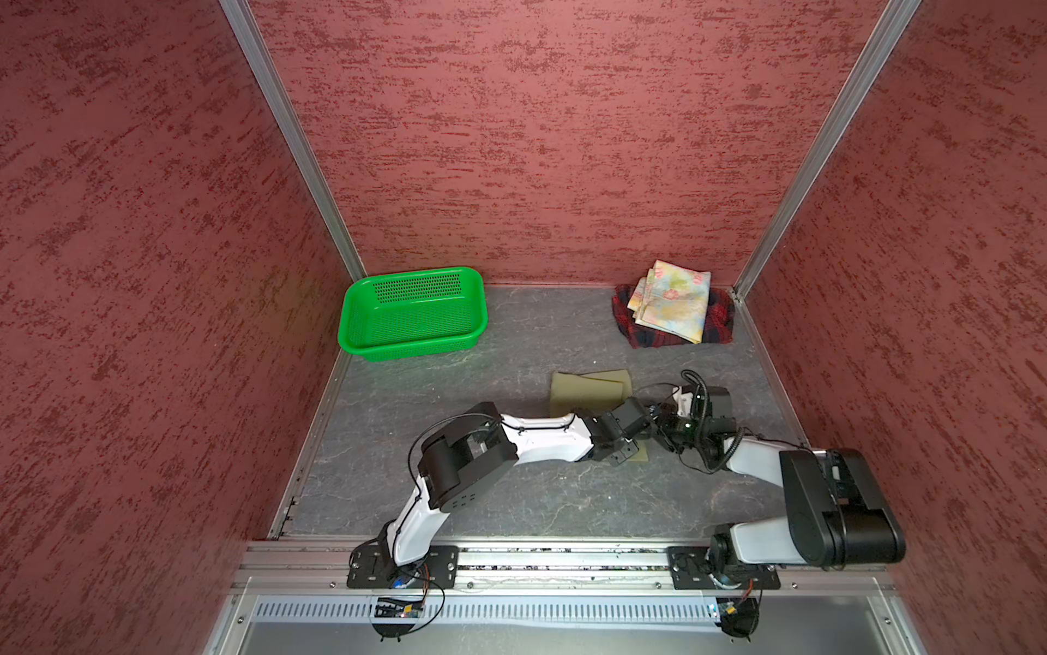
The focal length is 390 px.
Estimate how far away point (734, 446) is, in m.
0.608
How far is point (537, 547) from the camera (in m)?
0.785
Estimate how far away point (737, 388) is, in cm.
102.2
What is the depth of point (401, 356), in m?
1.035
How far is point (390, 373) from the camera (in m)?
1.034
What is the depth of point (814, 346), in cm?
96.3
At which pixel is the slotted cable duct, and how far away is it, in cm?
(703, 609), 71.8 cm
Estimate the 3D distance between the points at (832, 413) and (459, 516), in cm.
86.0
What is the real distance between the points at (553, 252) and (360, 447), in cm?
72.4
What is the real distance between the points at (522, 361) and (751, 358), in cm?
62.7
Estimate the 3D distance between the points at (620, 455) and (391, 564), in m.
0.454
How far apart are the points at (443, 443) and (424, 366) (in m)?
0.553
